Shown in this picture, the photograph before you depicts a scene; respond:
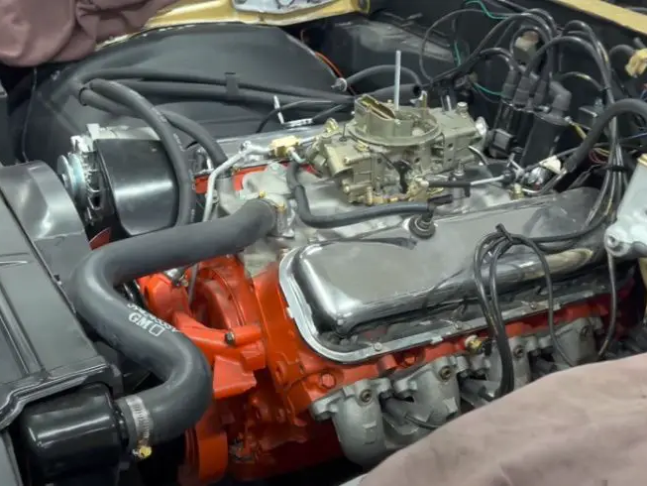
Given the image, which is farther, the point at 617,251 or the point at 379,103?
the point at 379,103

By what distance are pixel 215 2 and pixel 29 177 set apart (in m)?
1.12

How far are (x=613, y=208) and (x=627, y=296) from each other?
0.71ft

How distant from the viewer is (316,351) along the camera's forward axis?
134 cm

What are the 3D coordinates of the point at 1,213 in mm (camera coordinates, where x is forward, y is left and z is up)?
(1427, 579, 53)

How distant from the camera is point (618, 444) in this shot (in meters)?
0.91

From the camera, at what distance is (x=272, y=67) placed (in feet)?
7.74

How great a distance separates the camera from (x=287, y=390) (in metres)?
1.41

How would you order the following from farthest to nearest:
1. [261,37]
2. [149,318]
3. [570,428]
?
1. [261,37]
2. [149,318]
3. [570,428]

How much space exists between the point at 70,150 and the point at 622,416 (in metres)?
1.63

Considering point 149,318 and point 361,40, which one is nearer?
point 149,318

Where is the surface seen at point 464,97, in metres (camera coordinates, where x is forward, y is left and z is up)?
(2.10, -0.37, 0.38)

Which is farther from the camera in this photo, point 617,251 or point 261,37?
point 261,37

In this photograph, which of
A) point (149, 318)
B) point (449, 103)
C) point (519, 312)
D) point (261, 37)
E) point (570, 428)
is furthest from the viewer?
point (261, 37)

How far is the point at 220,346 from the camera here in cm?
141

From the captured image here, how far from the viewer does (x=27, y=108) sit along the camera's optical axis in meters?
2.37

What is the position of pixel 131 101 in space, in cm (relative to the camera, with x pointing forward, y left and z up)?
(176, 43, 31)

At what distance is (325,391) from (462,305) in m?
0.30

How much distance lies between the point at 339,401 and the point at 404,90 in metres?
1.02

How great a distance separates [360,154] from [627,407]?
2.48ft

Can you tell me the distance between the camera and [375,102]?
1623 millimetres

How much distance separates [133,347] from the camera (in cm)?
116

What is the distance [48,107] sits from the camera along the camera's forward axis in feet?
7.37
